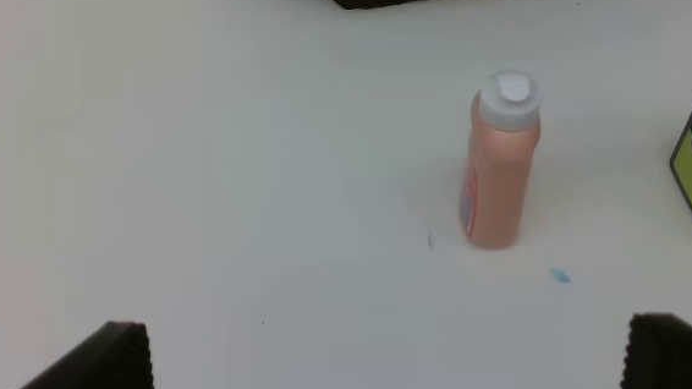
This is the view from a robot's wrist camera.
the pink bottle at <504, 164> grip opening: 3 centimeters
